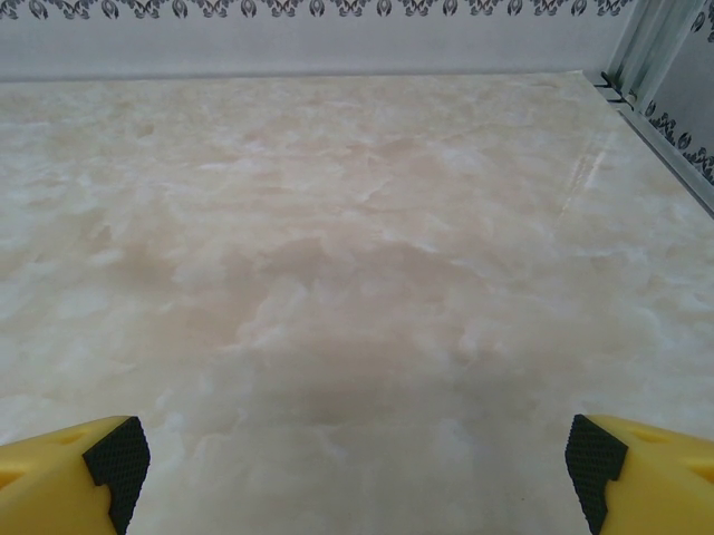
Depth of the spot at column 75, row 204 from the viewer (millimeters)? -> 268 mm.
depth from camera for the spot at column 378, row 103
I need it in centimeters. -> Roughly 35.9 cm from the viewpoint.
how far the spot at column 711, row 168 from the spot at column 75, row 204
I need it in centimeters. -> Looks like 47.1 cm.
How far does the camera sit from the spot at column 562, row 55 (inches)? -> Estimated at 16.7 in.
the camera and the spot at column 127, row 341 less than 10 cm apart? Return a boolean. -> false
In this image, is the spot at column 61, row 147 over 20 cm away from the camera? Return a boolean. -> true
